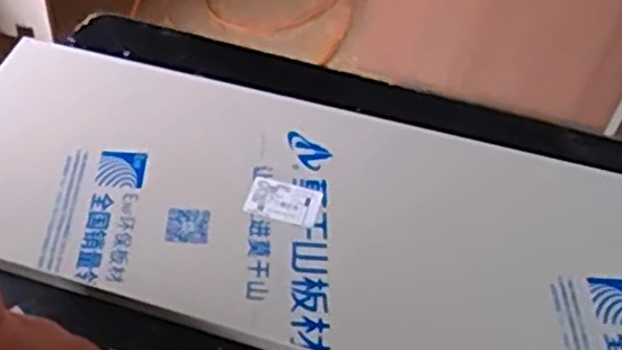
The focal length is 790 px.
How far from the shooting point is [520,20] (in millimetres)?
1592

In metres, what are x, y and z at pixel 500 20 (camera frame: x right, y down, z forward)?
(0.371, -0.308, 1.609)

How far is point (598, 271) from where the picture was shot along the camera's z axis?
0.634 metres

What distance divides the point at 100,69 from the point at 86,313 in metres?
0.269

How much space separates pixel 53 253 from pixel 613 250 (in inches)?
17.16

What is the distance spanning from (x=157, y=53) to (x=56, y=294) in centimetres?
28.2

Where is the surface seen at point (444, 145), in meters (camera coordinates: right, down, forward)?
(0.114, -0.026, 0.708)

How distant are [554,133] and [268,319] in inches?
13.54

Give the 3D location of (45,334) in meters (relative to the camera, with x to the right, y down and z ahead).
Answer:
(-0.175, 0.105, 0.502)

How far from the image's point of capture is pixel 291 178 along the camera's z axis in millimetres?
676

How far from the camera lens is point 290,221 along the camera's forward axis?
2.110 feet

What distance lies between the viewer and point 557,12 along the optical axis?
153.5 cm

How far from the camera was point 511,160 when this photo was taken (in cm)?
70.0

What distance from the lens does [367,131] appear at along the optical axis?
711 mm

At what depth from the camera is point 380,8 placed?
66.77 inches

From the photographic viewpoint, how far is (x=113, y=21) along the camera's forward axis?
31.84 inches
